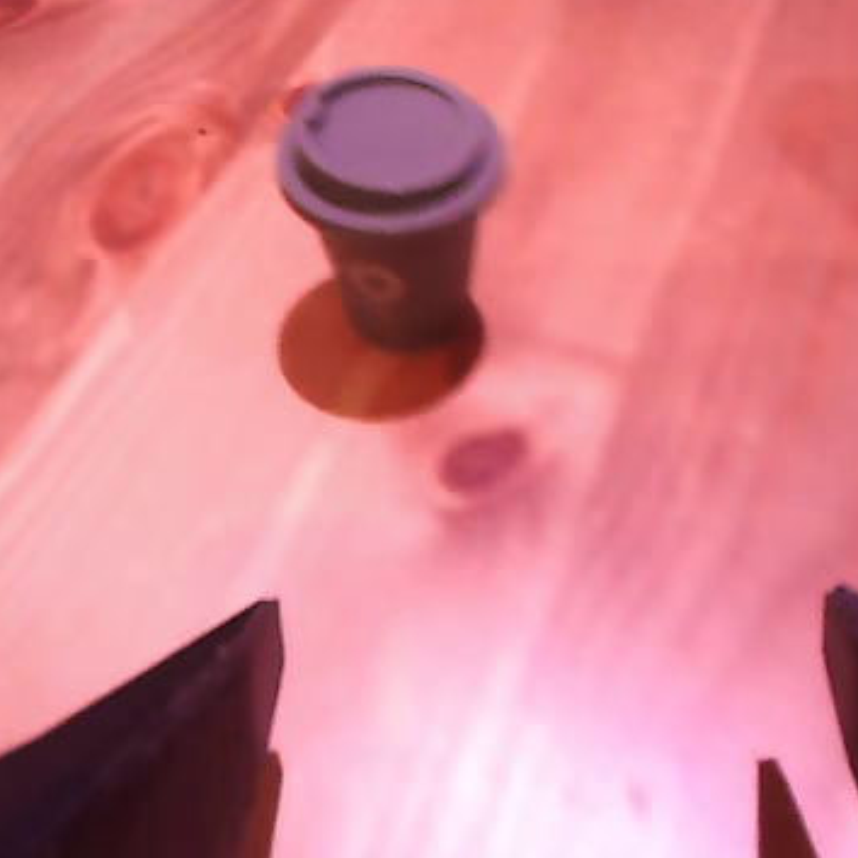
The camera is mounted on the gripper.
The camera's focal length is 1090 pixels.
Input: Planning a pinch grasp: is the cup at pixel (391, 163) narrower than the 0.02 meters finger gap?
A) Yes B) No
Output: B)
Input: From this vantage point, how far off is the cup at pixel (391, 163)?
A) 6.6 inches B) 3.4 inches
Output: A)
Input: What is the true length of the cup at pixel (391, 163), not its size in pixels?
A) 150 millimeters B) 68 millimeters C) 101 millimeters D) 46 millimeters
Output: D)
